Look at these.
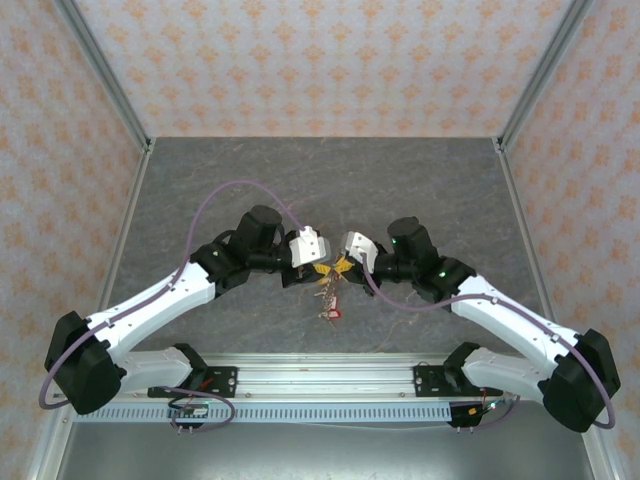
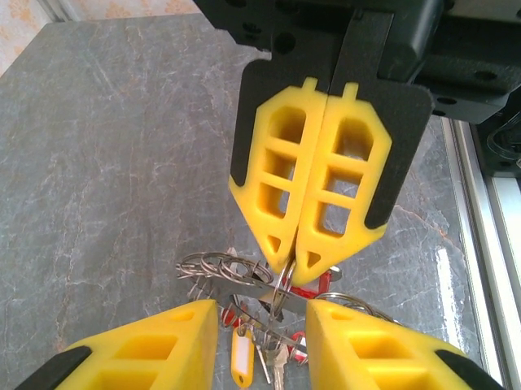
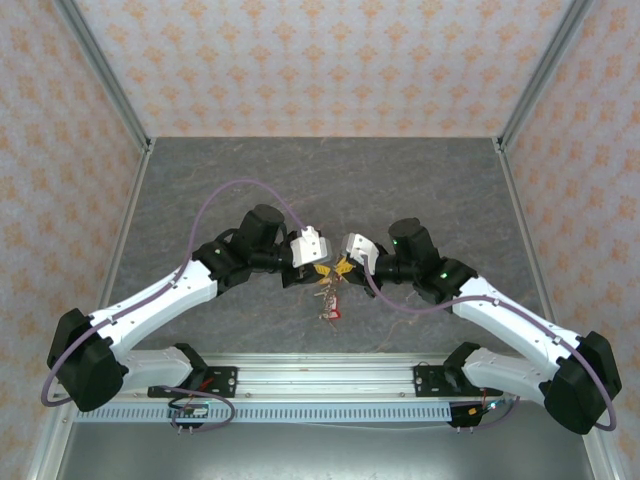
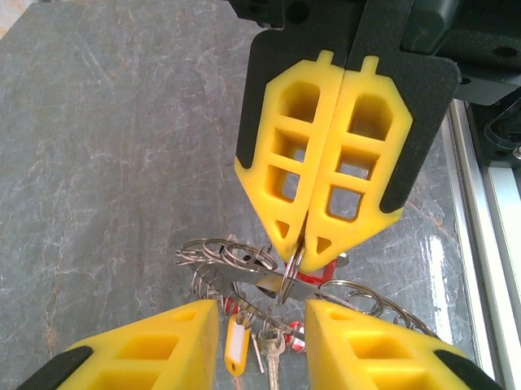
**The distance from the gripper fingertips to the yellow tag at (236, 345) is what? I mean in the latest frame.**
17.0 centimetres

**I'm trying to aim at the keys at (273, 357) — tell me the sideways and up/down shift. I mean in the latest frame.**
1.1 centimetres to the right, 15.7 centimetres down

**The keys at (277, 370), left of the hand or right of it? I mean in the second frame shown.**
Right

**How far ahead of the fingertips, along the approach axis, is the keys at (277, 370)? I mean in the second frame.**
10.2 centimetres

